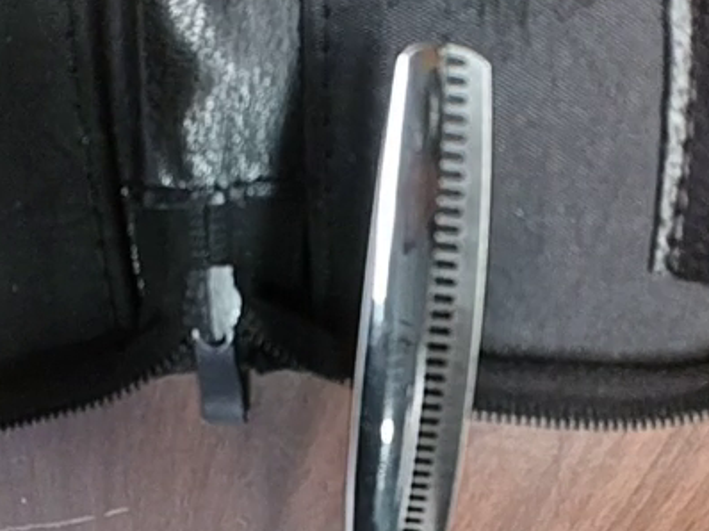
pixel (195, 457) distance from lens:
122 mm
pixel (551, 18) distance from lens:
77 mm
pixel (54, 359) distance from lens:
92 mm
